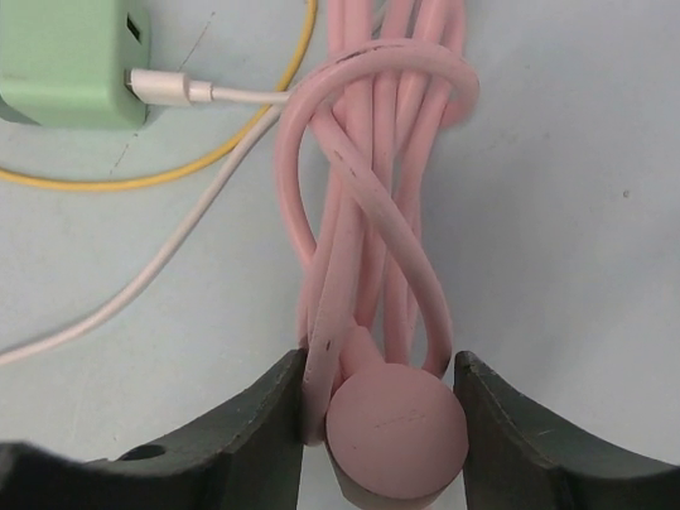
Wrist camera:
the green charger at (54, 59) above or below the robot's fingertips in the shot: above
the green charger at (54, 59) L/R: left
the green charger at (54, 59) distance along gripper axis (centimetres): 6
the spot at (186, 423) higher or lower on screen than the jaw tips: lower
